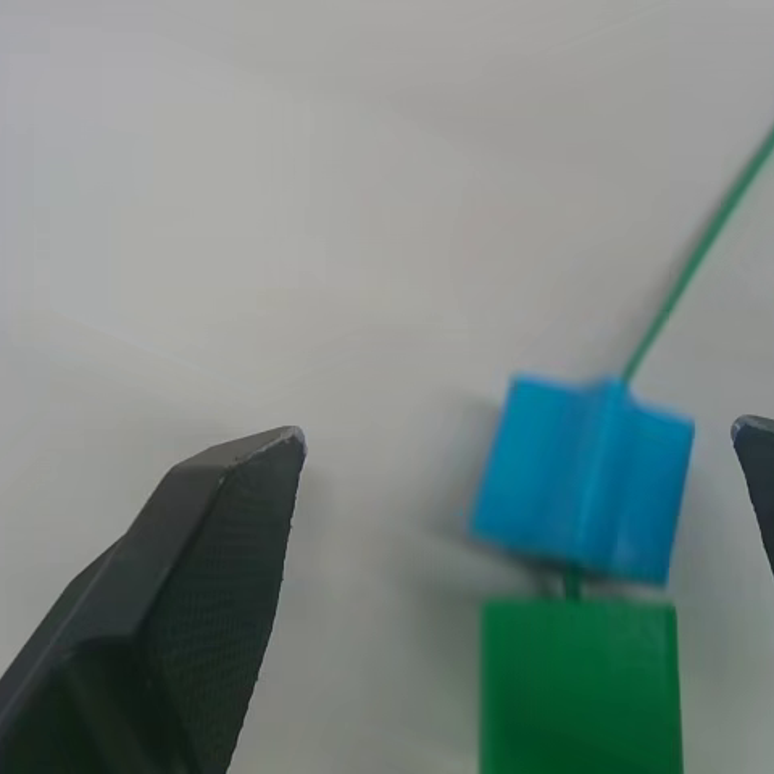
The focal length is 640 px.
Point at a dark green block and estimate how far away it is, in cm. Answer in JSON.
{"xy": [579, 682], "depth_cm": 8.2}
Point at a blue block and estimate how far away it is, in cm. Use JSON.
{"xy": [584, 478], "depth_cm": 9.4}
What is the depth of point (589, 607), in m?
0.09
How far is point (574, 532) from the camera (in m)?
0.09
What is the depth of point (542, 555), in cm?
9.5
